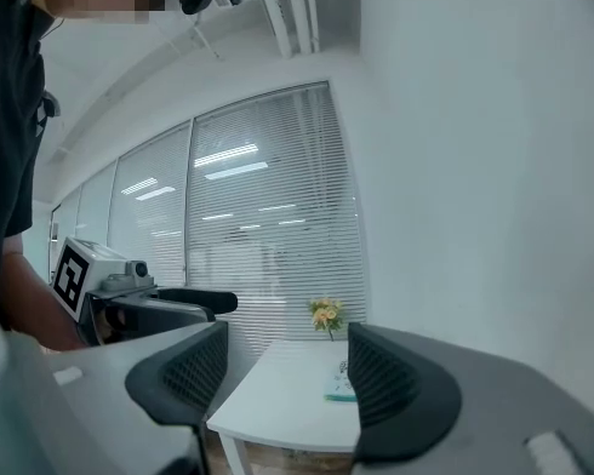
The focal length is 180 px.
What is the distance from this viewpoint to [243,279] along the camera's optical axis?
3.461 feet

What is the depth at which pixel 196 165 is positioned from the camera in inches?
47.60

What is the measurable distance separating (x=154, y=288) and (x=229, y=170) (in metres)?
1.138

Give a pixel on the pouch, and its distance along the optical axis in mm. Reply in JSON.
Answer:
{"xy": [338, 382], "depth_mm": 519}

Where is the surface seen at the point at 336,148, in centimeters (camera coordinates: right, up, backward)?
(24.2, 53.6, -103.4)

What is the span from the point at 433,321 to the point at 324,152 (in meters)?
1.106

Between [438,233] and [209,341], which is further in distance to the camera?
[438,233]

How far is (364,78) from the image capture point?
102.5 centimetres

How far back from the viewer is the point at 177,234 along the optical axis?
3.843ft

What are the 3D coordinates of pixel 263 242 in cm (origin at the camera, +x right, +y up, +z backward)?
(-19.4, -3.2, -105.4)

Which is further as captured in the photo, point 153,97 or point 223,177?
point 153,97

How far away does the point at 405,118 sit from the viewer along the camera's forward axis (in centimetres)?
93.4

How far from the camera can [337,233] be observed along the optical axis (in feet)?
3.226

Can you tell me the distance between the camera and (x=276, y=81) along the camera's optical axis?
115.1 centimetres

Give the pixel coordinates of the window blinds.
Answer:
(260, 227)

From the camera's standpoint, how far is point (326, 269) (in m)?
0.975

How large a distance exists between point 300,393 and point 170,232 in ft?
4.263

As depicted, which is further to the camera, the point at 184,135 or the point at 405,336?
the point at 184,135

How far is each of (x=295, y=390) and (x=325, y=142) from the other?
124.0 cm
